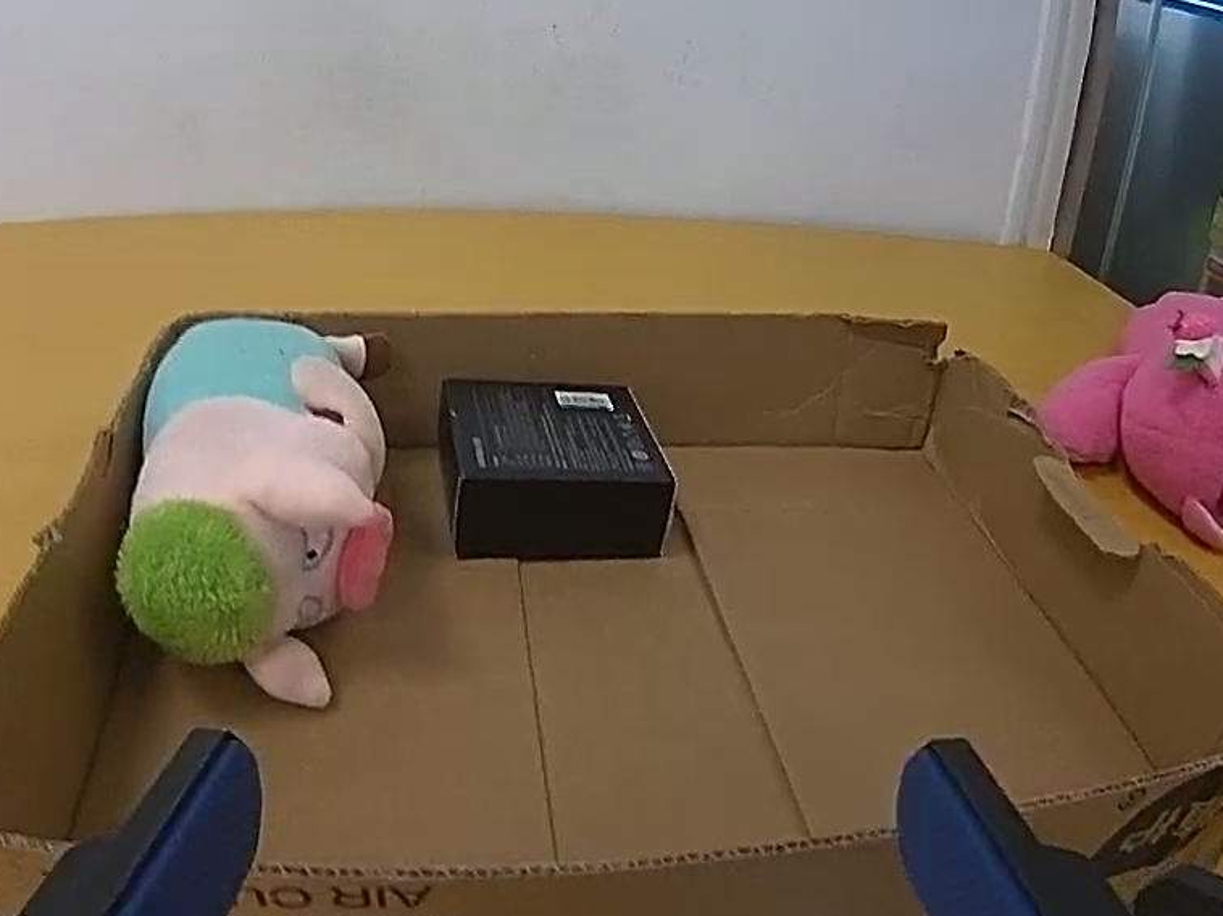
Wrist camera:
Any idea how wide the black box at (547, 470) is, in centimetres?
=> My estimate is 10.6 cm.
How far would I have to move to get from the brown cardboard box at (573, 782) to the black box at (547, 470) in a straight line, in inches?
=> About 6.0 in apart.
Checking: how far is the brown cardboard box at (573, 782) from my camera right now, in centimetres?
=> Somewhere near 35.0 cm.
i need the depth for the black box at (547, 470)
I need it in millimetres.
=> I'd say 450 mm.
